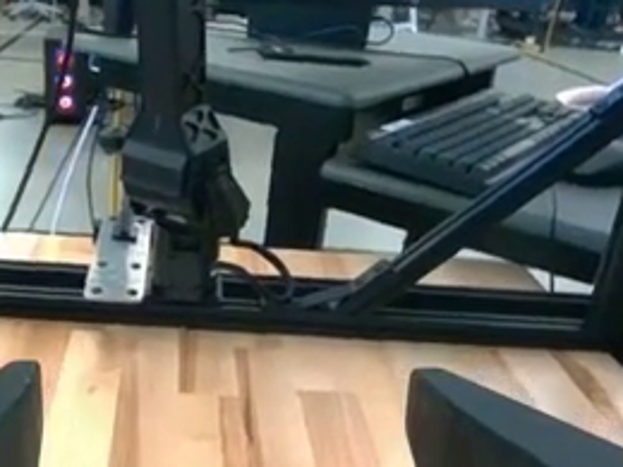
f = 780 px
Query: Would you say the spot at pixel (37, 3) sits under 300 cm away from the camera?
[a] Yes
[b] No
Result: b
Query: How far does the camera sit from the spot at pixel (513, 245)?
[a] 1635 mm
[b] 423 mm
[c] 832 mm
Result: c
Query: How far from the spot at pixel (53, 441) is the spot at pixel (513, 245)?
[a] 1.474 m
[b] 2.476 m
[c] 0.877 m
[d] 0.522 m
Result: d
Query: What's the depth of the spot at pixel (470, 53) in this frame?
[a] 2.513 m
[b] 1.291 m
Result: b
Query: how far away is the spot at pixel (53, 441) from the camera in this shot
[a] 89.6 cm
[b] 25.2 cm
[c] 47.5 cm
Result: c
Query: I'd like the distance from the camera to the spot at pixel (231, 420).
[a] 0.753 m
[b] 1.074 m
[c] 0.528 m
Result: c
